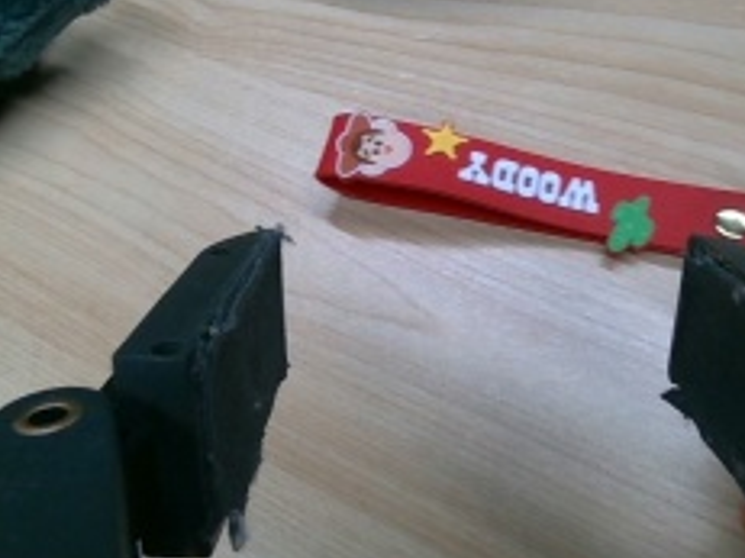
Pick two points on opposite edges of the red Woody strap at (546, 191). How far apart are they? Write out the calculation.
True span ≈ 1.7 cm
Endpoints: (539, 229), (553, 159)
Apparent span = sqrt((553 - 539)^2 + (229 - 159)^2) = 71 px
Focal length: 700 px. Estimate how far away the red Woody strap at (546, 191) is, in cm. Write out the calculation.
Depth = focal length * true span / apparent span = 700 * 1.7 / 71 = 16.8 cm
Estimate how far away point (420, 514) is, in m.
0.14
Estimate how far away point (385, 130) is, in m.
0.16
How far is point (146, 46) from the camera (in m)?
0.21
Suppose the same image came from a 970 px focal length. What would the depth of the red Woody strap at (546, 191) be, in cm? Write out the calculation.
Depth = focal length * true span / apparent span = 970 * 1.7 / 71 = 23.2 cm
